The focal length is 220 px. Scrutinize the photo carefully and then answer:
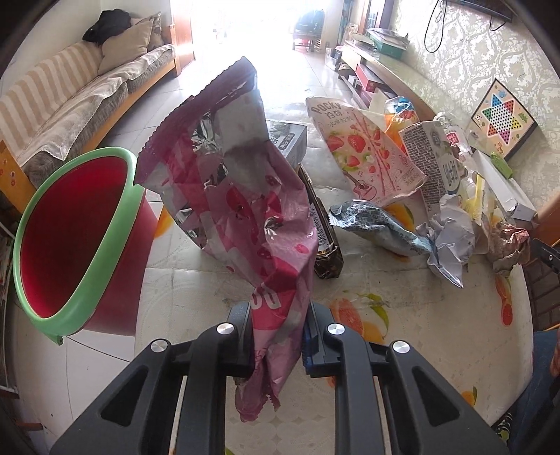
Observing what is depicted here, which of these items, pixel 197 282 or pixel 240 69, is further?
pixel 197 282

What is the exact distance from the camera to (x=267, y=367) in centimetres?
8.0

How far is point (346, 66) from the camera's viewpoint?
1.274 metres

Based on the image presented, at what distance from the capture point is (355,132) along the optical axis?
20.2 centimetres

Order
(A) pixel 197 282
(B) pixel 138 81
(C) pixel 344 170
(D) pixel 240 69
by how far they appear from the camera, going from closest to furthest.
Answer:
(D) pixel 240 69, (A) pixel 197 282, (C) pixel 344 170, (B) pixel 138 81

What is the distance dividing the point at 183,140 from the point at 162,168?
17mm

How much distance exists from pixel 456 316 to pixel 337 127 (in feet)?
0.777

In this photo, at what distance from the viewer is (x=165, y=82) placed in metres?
1.416

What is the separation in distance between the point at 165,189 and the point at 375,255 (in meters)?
0.173

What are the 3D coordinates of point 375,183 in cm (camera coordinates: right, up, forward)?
(8.9, 4.9, 18.5)

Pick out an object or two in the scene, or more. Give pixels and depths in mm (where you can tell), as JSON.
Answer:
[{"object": "blue-white wrapper", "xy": [378, 228], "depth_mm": 157}, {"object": "brown box", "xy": [323, 245]}, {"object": "crumpled pink foil snack wrapper", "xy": [238, 195], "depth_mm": 86}, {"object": "Pocky bag", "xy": [368, 157], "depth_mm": 193}]

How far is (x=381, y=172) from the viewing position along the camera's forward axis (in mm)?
188

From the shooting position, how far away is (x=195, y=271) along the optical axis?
166 millimetres

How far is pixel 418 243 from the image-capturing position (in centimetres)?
15.2

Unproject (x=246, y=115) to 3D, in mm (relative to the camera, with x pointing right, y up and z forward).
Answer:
(-13, 46, 73)

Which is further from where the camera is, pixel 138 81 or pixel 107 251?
pixel 138 81

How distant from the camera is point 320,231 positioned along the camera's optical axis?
5.58 inches

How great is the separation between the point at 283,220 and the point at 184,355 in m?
0.066
